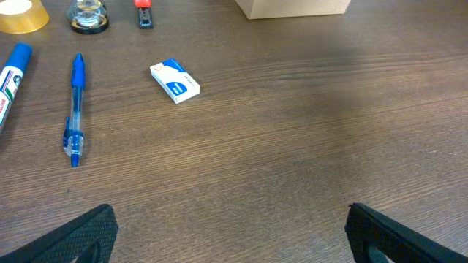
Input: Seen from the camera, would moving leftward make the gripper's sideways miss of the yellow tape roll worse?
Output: No.
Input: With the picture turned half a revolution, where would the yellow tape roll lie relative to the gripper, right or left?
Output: Right.
